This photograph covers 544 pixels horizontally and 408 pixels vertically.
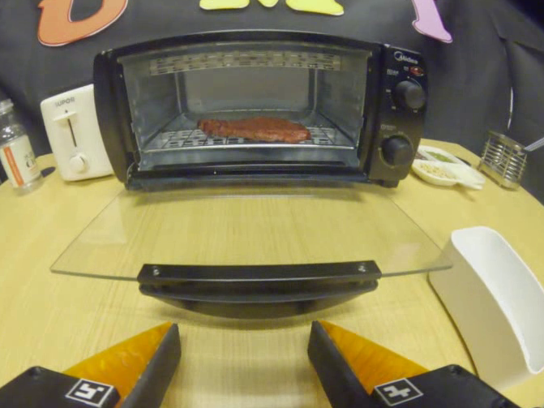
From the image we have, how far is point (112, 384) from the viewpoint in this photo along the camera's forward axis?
61mm

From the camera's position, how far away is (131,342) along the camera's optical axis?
0.101m

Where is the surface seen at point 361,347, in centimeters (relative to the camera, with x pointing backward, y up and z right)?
(-10.3, -7.8, 4.6)

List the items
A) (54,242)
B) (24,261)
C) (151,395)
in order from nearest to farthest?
(151,395), (24,261), (54,242)

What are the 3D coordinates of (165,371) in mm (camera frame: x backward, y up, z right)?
(-95, -95, -51)

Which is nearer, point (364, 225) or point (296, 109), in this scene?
point (364, 225)

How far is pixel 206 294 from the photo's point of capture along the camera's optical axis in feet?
0.427

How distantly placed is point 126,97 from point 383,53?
0.881 ft

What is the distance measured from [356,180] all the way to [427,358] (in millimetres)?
224

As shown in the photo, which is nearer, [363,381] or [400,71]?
[363,381]

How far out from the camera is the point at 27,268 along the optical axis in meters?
0.164

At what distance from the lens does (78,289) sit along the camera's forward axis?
159mm

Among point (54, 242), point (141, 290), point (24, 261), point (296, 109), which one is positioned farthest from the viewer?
point (296, 109)

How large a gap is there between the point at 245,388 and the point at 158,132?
345 millimetres

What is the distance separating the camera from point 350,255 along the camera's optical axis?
21.3cm

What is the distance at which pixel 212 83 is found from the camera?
410 mm

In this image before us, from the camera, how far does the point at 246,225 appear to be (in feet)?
0.802

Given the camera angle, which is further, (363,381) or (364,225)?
(364,225)

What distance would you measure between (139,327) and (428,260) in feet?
0.811

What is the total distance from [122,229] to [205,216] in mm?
89

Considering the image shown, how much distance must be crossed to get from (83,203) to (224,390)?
306 millimetres

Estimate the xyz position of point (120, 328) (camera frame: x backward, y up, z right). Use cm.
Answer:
(-13.6, -9.6, -10.2)

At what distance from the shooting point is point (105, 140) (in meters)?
0.233
